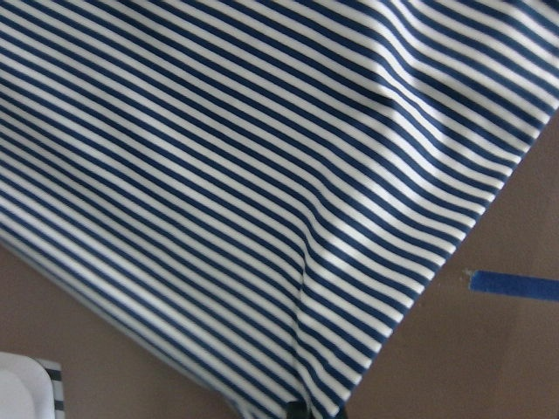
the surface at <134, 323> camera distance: 0.203 m
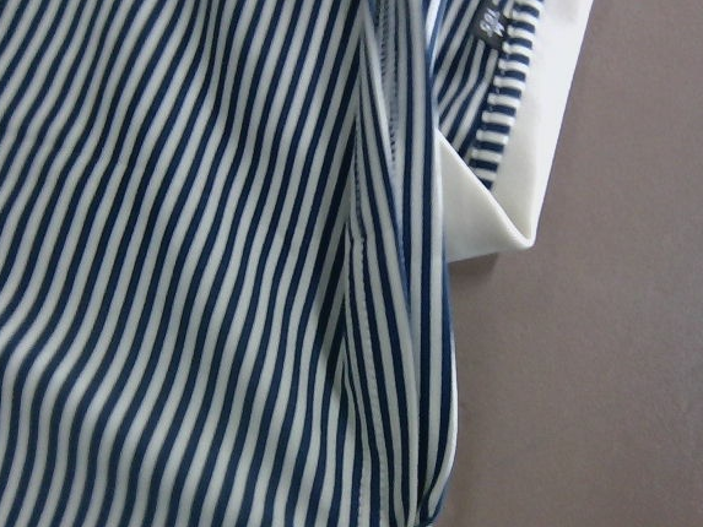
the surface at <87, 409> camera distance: 0.179 m
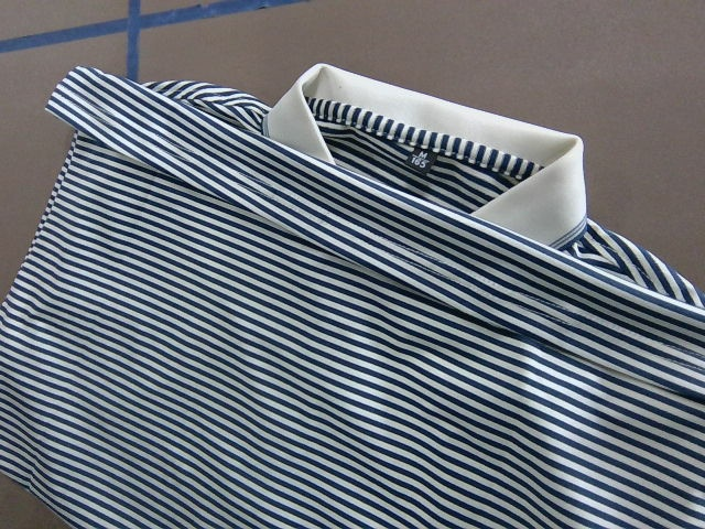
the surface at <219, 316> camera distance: 0.292 m
